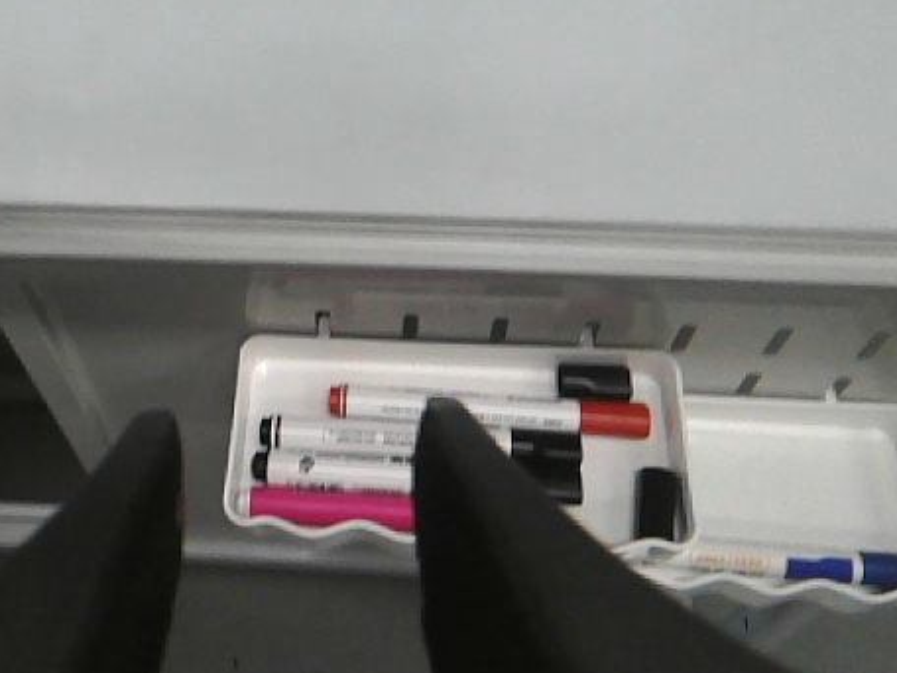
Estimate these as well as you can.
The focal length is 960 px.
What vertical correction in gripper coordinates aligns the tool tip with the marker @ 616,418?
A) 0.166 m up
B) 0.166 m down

B

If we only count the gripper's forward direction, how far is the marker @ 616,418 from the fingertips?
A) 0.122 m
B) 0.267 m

B

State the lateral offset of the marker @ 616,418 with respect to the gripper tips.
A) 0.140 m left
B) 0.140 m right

B

